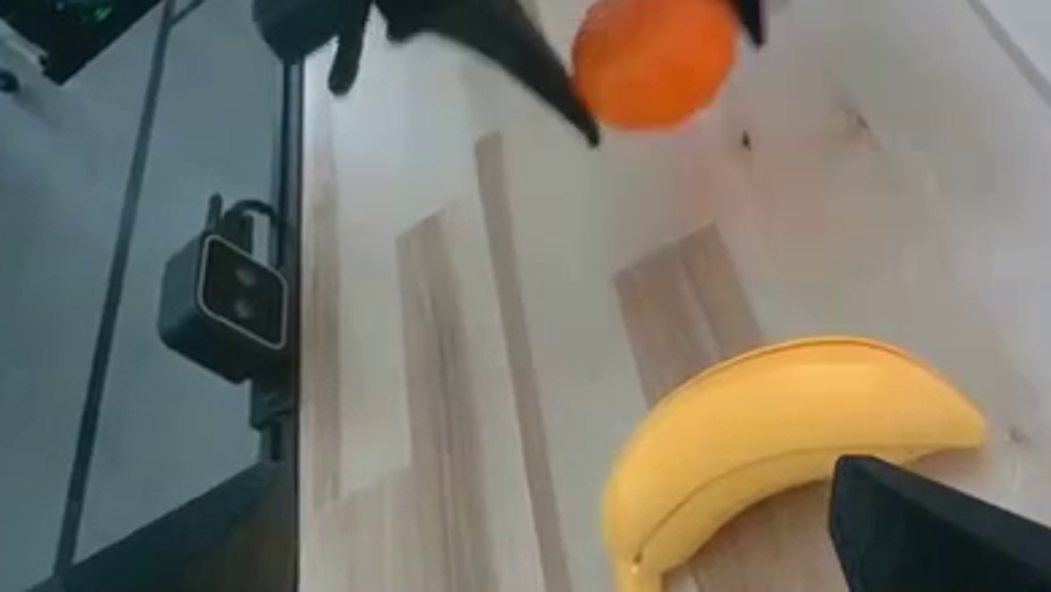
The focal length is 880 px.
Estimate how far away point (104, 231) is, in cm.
269.2
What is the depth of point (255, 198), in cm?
45.1
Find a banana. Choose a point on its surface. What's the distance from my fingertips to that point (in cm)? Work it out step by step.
Where the fingertips would meet: at (564, 488), depth ~ 10.9 cm
Banana: at (779, 458), depth ~ 20.8 cm
Forward = object depth - fingertip depth = 20.8 - 10.9 = 9.9 cm
Right of the fingertips ~ 6.1 cm
Down from the fingertips ~ 1.0 cm
Straight-line distance = sqrt(forward**2 + right**2 + down**2) = sqrt(9.9**2 + 6.1**2 + 1.0**2) = 11.7 cm
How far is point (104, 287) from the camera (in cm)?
251.1
